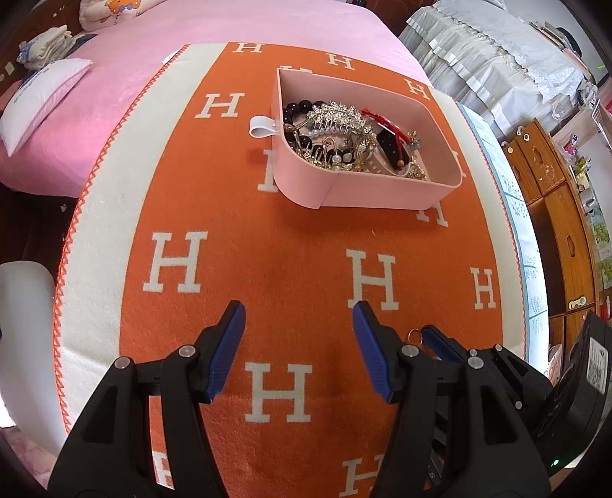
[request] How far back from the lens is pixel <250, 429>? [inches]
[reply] 5 inches.
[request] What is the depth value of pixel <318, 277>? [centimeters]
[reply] 17 centimeters.
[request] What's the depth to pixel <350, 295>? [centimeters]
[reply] 17 centimeters.
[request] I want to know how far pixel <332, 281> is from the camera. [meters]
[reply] 0.17 meters.
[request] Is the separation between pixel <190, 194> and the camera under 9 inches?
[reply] Yes.
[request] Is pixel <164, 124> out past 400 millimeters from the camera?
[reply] No.
